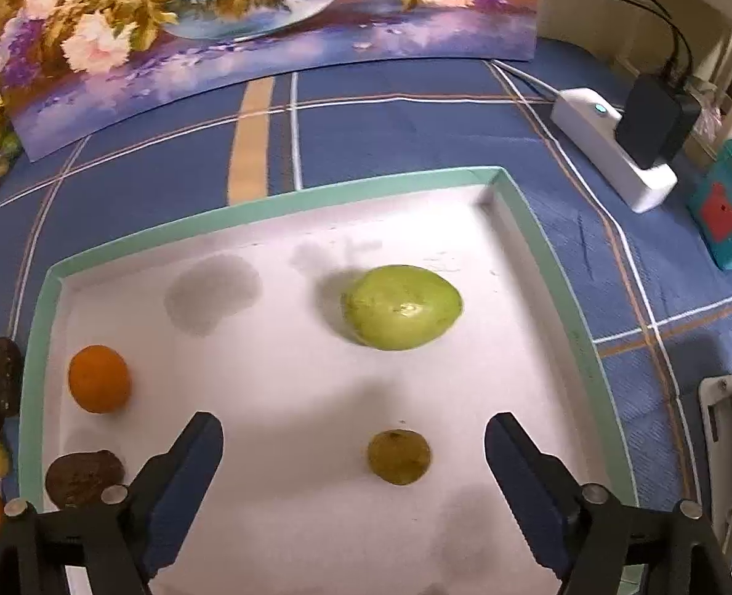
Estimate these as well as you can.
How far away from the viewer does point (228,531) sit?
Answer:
About 5.6 inches
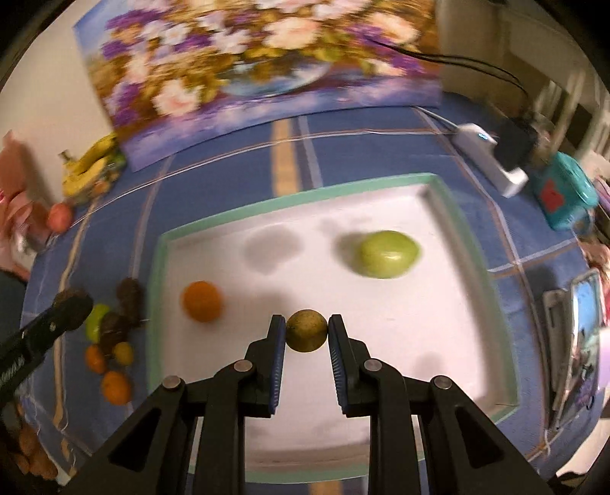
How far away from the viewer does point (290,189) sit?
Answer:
About 9.5 inches
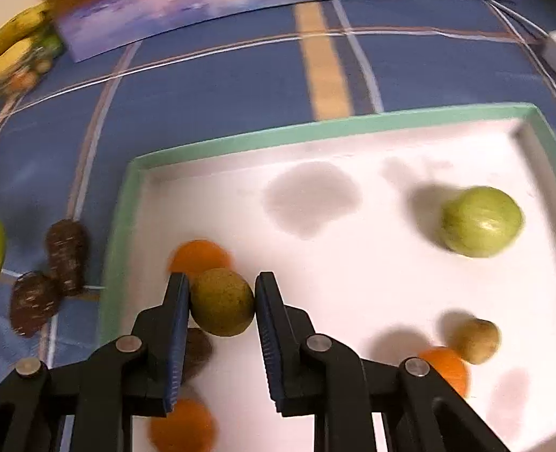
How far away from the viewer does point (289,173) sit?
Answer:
About 8.4 inches
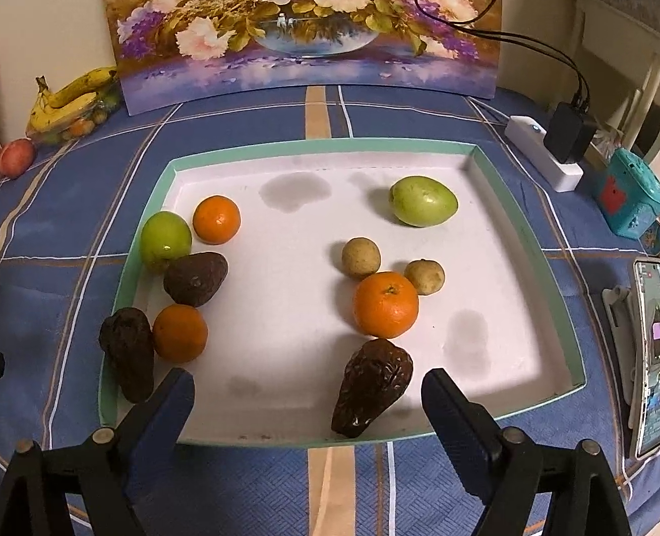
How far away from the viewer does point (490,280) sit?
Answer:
About 8.2 inches
